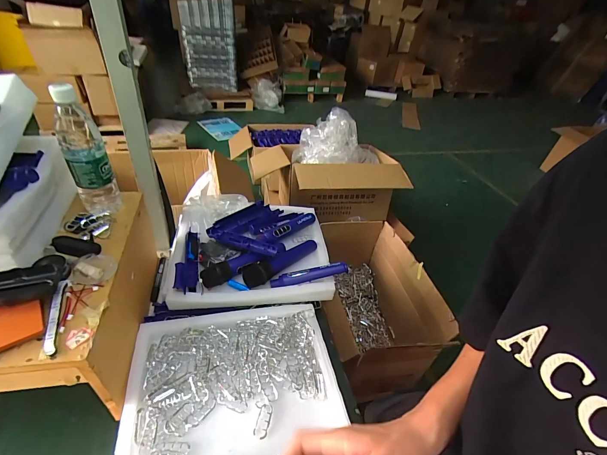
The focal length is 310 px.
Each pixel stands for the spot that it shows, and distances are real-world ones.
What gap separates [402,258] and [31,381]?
1050 mm

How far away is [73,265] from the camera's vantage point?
1.593 feet

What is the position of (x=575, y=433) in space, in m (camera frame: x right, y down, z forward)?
(0.199, 0.151, 0.232)

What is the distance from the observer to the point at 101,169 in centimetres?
55.6

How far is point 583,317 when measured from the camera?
0.234 meters

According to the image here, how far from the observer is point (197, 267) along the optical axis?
68.5 centimetres

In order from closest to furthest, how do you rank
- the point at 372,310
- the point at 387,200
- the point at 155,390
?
the point at 155,390 → the point at 372,310 → the point at 387,200

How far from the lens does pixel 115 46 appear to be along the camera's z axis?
1.861ft

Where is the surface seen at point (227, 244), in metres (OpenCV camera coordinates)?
(-0.179, 0.040, 0.726)

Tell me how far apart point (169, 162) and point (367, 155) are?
1041 mm

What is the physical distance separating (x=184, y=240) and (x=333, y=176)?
0.860 m

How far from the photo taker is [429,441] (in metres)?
0.283

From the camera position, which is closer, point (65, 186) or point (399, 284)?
point (65, 186)

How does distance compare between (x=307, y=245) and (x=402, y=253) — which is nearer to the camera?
(x=307, y=245)

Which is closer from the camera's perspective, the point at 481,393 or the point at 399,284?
the point at 481,393

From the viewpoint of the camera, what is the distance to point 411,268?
109.5cm

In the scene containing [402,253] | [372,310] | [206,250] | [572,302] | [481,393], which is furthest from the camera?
[372,310]

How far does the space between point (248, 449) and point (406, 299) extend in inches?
32.81

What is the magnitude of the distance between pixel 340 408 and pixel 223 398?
0.660 feet

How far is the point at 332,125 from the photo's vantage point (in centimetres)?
162.4

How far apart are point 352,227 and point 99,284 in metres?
0.901

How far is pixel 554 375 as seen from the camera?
24.6 cm

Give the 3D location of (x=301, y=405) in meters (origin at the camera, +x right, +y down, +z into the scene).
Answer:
(-0.004, 0.309, 0.536)
